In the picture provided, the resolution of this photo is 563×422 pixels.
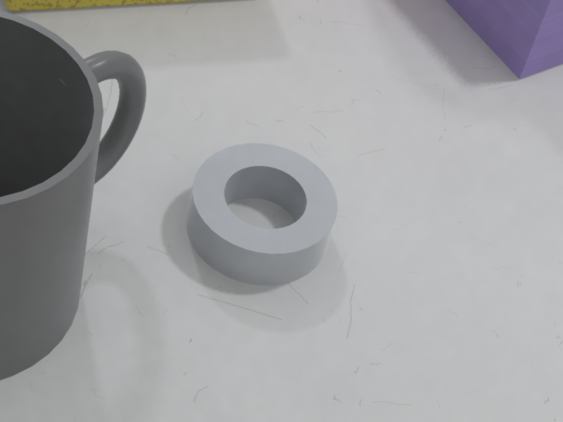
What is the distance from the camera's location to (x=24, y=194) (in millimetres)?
492

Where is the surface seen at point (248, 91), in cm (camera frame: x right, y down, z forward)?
(-1.4, -5.1, 67.6)

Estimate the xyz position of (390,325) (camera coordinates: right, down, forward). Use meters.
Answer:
(0.041, 0.043, 0.606)

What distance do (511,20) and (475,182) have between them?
0.083 m

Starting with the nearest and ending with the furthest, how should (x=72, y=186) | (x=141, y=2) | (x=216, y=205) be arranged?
(x=72, y=186), (x=216, y=205), (x=141, y=2)

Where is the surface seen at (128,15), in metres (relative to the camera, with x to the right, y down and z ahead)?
(-0.066, -0.084, 0.693)

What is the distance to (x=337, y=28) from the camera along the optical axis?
71.2cm

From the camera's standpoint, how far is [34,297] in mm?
534

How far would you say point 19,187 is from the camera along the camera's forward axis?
60.1 cm

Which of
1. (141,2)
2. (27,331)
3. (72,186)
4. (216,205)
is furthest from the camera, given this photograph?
(141,2)

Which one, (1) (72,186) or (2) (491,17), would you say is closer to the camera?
(1) (72,186)

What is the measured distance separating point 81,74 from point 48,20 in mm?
158

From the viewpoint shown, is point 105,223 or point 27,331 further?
point 105,223

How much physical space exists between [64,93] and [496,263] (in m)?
0.191

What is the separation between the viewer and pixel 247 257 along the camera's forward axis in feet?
1.956

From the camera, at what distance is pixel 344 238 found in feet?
2.068

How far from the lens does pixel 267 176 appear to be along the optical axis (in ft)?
2.055

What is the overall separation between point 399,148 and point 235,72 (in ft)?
0.254

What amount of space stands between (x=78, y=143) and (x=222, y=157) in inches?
3.26

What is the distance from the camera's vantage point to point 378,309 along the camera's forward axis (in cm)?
61.0

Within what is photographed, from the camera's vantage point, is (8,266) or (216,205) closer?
(8,266)

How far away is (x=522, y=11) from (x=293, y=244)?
6.64 inches

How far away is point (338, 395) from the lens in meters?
0.580
